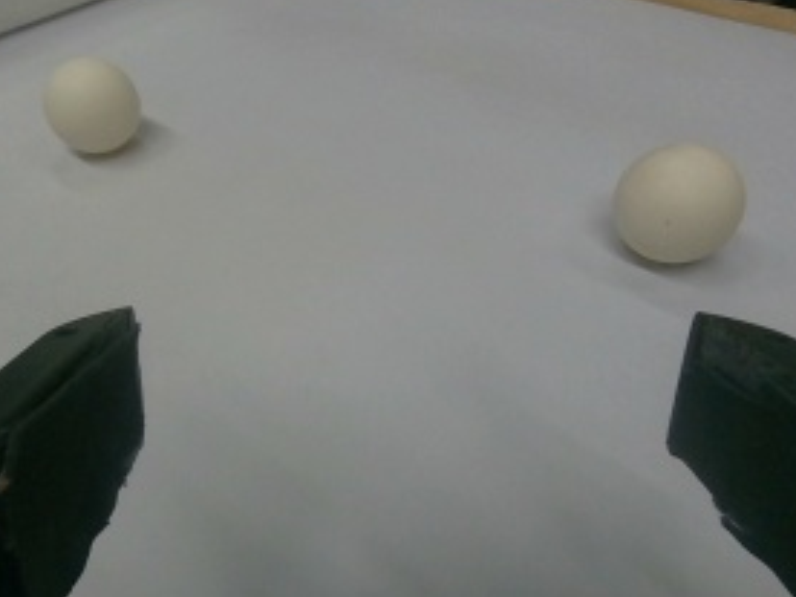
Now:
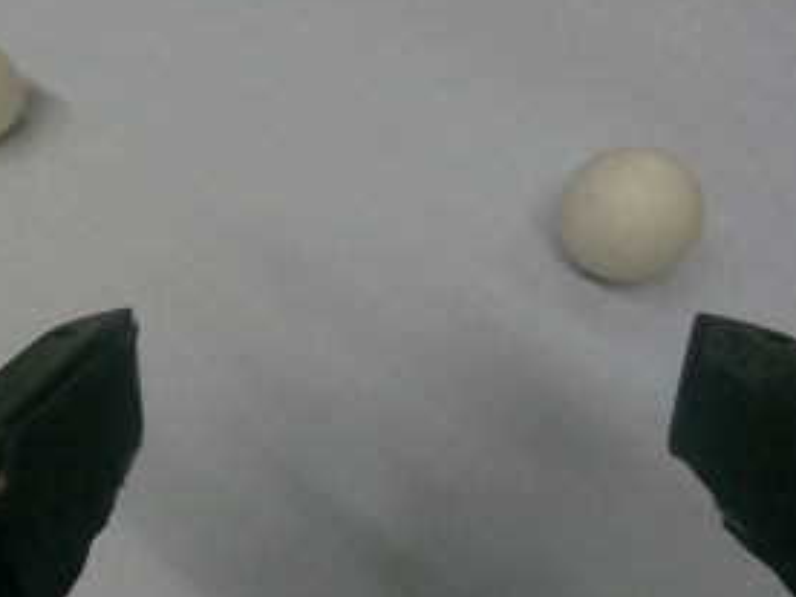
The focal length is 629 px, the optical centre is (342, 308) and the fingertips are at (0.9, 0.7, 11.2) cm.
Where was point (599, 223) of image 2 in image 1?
[652, 201]
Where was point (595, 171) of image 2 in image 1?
[648, 162]
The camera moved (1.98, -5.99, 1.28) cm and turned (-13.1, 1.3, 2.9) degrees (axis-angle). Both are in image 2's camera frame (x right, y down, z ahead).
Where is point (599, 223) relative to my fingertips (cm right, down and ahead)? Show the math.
In image 1: (652, 201)
Lens distortion: small
Corrected for the turn = (652, 201) rotated by (13.1, -1.3, -2.9) degrees = (646, 30)
Parallax in y = 30 - 223 = -193 px
Pixels from centre = 30 - 308 = -278 px
Depth = (focal length · move down - pixels from centre · move ahead) / parallax = (629 · (-5.99) - (-278) · 1.28) / (-193) = (-3767.71 - (-355.84)) / (-193) = -3411.87 / (-193) = 17.7 cm
Right of the camera = (x - centre x) · depth / focal length = (599 - 342) · 17.7 / 629 = 7.2 cm
Down from the camera = (y - centre y) · depth / focal length = (223 - 308) · 17.7 / 629 = -2.4 cm
Offset = (right, down, depth) - fingertips = (7.2, -2.4, 17.7) - (0.9, 0.7, 11.2) = (6.3, -3.1, 6.5) cm
Between the fingers? no
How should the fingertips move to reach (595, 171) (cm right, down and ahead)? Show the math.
In image 1: (648, 162)
Lens distortion: small
Corrected for the turn = (648, 162) rotated by (13.1, -1.3, -2.9) degrees = (644, -15)
Parallax in y = -15 - 171 = -186 px
Pixels from centre = -15 - 308 = -323 px
Depth = (focal length · move down - pixels from centre · move ahead) / parallax = (629 · (-5.99) - (-323) · 1.28) / (-186) = (-3767.71 - (-413.44)) / (-186) = -3354.27 / (-186) = 18.0 cm
Right of the camera = (x - centre x) · depth / focal length = (595 - 342) · 18.0 / 629 = 7.2 cm
Down from the camera = (y - centre y) · depth / focal length = (171 - 308) · 18.0 / 629 = -3.9 cm
Offset = (right, down, depth) - fingertips = (7.2, -3.9, 18.0) - (0.9, 0.7, 11.2) = (6.3, -4.6, 6.8) cm
Between the fingers? no
